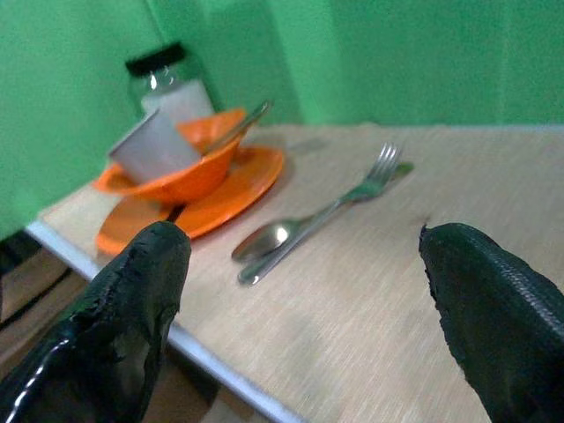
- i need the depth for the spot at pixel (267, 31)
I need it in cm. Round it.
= 47
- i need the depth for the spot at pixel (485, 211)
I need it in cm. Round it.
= 26
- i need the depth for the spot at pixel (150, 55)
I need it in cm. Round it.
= 53
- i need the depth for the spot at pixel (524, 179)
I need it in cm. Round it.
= 28
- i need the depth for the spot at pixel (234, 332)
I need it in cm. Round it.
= 24
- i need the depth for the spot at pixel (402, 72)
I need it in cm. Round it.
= 39
